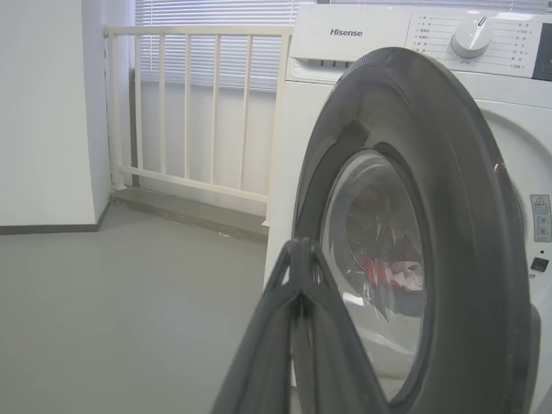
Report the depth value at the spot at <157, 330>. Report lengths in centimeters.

Close to 87.5 centimeters.

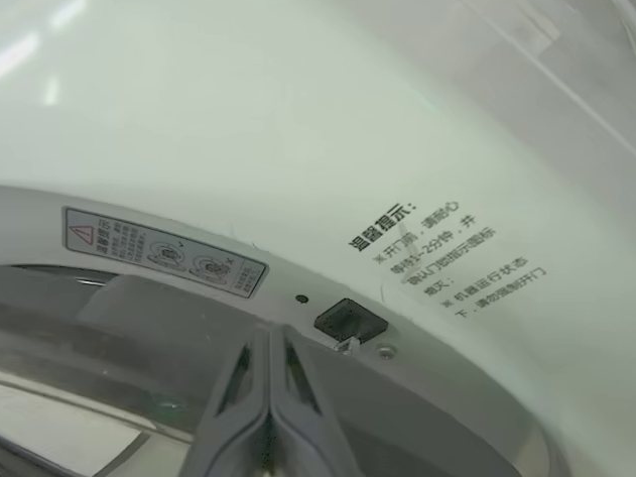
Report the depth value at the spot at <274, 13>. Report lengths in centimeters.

Close to 10.1 centimeters.

